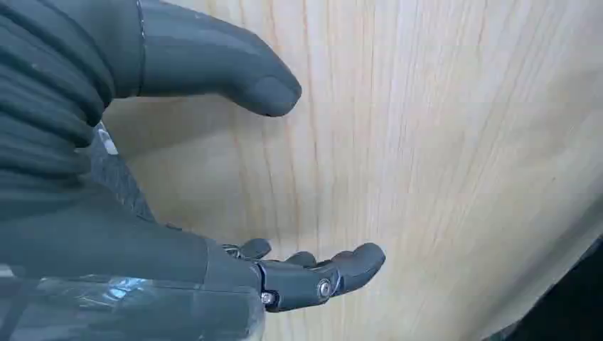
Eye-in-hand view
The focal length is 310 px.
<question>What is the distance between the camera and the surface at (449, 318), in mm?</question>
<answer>465 millimetres.</answer>
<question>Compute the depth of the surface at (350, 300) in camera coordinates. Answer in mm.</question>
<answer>302 millimetres.</answer>
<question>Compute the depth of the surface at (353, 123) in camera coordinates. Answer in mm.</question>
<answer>170 millimetres.</answer>
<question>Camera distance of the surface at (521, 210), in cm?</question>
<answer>32.7 centimetres.</answer>
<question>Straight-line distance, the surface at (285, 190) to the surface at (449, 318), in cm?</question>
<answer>42.5 centimetres.</answer>
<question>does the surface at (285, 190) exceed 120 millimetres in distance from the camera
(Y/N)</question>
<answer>Y.</answer>
